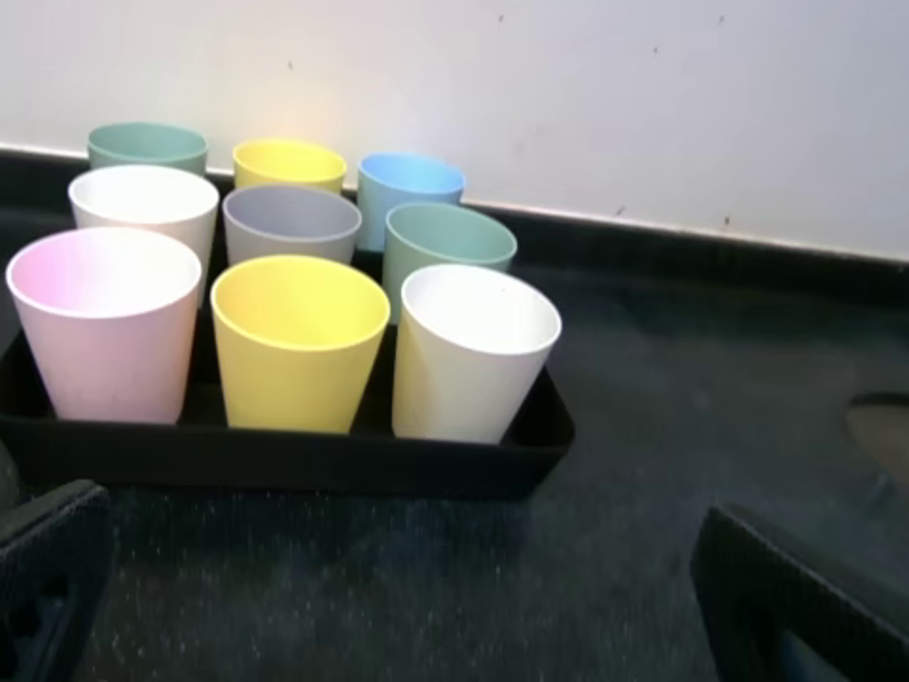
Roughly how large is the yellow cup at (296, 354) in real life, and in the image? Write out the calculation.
Real size ~ 7.9 cm
Endpoints: (293, 428), (302, 256)
Apparent size = sqrt((302 - 293)**2 + (428 - 256)**2) = 172 px
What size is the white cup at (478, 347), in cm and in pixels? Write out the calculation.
Real size ~ 8.4 cm
Endpoints: (470, 440), (485, 269)
Apparent size = sqrt((485 - 470)**2 + (440 - 269)**2) = 172 px
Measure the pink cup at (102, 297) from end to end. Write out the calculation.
Real size ~ 8.7 cm
Endpoints: (96, 420), (106, 227)
Apparent size = sqrt((106 - 96)**2 + (420 - 227)**2) = 193 px
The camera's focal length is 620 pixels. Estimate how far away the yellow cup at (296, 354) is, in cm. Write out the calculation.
Distance from the camera = focal length * real size / apparent size = 620 * 7.9 / 172 = 28.5 cm
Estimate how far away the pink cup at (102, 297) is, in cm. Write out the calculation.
Distance from the camera = focal length * real size / apparent size = 620 * 8.7 / 193 = 27.9 cm
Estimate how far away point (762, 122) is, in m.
0.480
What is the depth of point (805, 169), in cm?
50.6
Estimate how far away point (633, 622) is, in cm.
25.5
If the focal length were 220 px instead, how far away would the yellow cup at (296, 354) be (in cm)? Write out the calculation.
Distance from the camera = focal length * real size / apparent size = 220 * 7.9 / 172 = 10.1 cm
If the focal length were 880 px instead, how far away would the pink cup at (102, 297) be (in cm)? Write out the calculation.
Distance from the camera = focal length * real size / apparent size = 880 * 8.7 / 193 = 39.7 cm
